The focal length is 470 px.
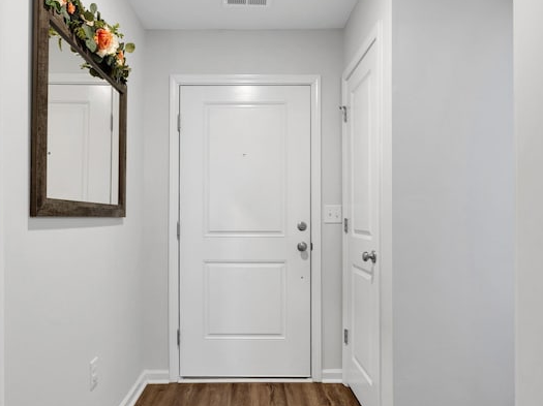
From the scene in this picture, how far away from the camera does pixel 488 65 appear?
2085 millimetres

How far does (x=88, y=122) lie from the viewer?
1.88 metres

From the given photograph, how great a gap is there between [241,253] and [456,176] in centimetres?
147

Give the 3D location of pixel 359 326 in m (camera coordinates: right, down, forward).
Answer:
(0.50, 0.70, 2.65)

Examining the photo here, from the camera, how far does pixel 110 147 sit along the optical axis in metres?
2.19

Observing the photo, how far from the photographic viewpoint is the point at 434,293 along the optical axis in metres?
2.02

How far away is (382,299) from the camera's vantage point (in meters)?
2.17

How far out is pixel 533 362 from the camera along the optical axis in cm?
98

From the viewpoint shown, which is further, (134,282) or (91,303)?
(134,282)

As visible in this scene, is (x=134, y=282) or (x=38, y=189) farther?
(x=134, y=282)

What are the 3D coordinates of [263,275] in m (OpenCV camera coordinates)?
(-0.06, 0.47, 3.04)

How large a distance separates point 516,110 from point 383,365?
4.65 feet

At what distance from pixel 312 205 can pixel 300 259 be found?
37 centimetres

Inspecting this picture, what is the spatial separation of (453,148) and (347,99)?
1042mm

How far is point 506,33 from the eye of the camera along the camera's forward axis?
2.09 metres

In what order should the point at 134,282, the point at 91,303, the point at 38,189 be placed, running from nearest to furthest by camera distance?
the point at 38,189 < the point at 91,303 < the point at 134,282

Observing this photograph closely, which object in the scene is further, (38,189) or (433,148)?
(433,148)

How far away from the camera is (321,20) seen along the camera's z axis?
296 cm

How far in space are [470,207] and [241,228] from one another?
145 centimetres

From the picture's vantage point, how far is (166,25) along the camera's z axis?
2.98 meters

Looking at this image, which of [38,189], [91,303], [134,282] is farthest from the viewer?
[134,282]

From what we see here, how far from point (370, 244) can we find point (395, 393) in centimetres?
73

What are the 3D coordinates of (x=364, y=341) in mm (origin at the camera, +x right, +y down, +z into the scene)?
(502, 750, 2521)
